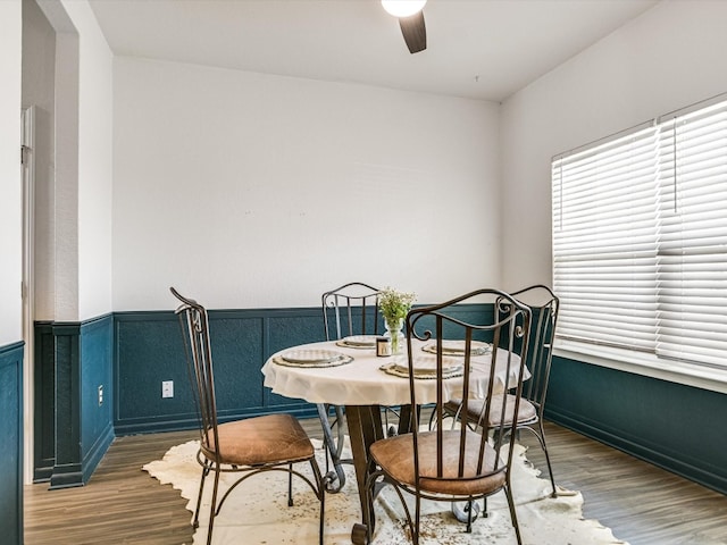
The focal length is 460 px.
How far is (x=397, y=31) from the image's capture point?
116 inches

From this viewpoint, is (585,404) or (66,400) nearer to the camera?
(66,400)

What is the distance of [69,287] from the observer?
2492mm

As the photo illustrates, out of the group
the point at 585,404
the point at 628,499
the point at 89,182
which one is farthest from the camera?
the point at 585,404

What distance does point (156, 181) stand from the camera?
3350mm

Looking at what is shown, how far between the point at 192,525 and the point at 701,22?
3.61 metres

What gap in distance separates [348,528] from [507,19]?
9.78 ft

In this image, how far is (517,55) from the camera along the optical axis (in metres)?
3.30

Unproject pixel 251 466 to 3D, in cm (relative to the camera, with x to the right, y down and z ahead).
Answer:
(-43, 75, 177)

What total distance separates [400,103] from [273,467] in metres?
3.15

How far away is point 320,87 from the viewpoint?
3.72 m

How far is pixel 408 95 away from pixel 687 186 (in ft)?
7.40

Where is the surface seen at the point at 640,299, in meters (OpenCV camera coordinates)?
(1.72, 0.17, 2.83)

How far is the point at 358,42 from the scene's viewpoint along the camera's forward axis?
3.11 m

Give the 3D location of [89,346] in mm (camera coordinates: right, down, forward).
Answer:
(-1598, 433, 2652)

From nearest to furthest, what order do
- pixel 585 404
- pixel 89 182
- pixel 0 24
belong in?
pixel 0 24 < pixel 89 182 < pixel 585 404

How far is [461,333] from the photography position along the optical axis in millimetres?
3992

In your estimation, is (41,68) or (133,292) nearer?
(41,68)

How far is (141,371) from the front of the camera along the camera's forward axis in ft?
10.7

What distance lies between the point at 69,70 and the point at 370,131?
2147 millimetres

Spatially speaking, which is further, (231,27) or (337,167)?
(337,167)

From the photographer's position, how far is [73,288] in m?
2.50

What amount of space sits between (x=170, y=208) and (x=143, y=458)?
5.65 feet
